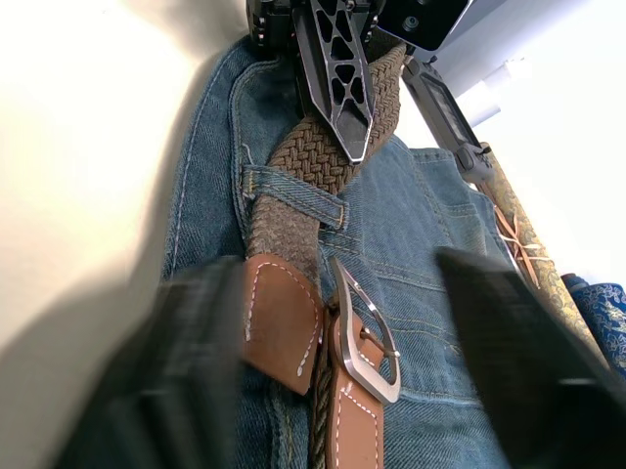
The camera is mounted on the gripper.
Range to the spot at column 606, row 204?

60 cm

Camera distance of the spot at column 256, row 106?

17 cm

Of the spot at column 567, row 118 and the spot at column 18, row 361, which has the smaller depth?

The spot at column 18, row 361

What's the z-distance of the spot at column 462, row 66 from the camera?

86 cm

Check whether the distance from the camera to the spot at column 439, row 135 is below 87 cm. Answer yes or no.

Yes

Could you estimate how far the spot at column 290, row 362 is from the camera?

10 cm

I want to know how far the spot at column 18, row 361 is from the spot at column 462, row 66.

97 cm

